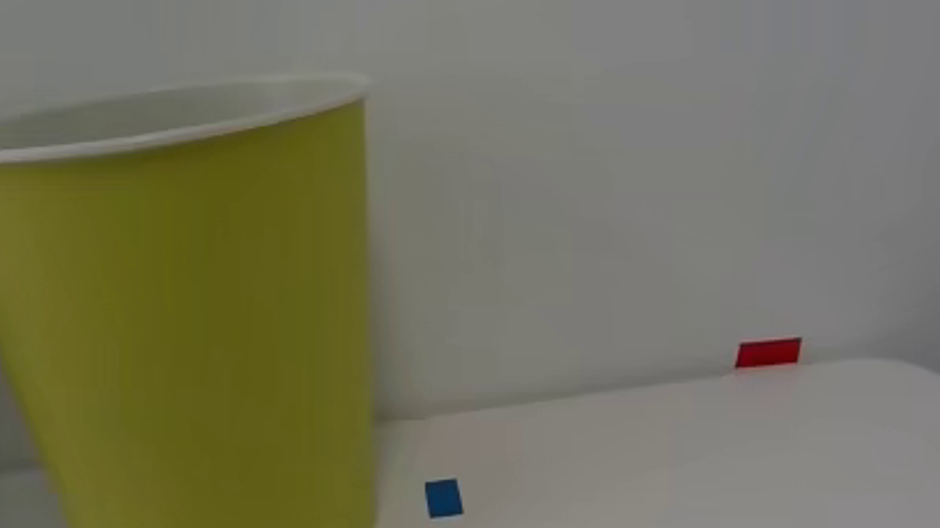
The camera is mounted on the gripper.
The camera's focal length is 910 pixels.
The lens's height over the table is 10.7 inches.
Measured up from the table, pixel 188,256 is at 7.2 inches.
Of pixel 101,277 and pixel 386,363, pixel 386,363 is lower.
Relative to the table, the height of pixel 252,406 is 4.3 inches.
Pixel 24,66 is 9.7 inches above the table.
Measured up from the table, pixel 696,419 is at 0.0 inches.
